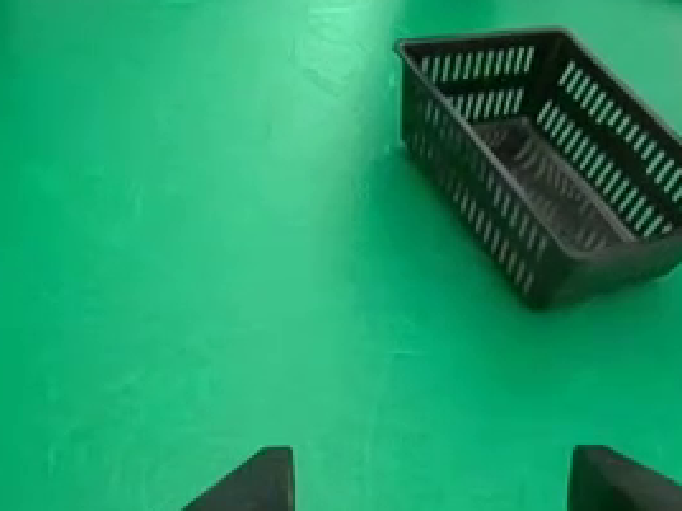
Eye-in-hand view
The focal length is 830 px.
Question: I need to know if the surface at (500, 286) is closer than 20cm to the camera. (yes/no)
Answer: no

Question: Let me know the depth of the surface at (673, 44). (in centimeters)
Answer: 58cm, roughly.

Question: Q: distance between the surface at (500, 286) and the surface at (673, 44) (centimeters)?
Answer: Around 30cm.

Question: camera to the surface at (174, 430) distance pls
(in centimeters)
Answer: The surface at (174, 430) sits about 29cm away.

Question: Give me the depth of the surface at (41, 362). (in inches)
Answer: It's about 12in away.

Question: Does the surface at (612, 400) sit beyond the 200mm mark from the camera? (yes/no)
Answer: yes

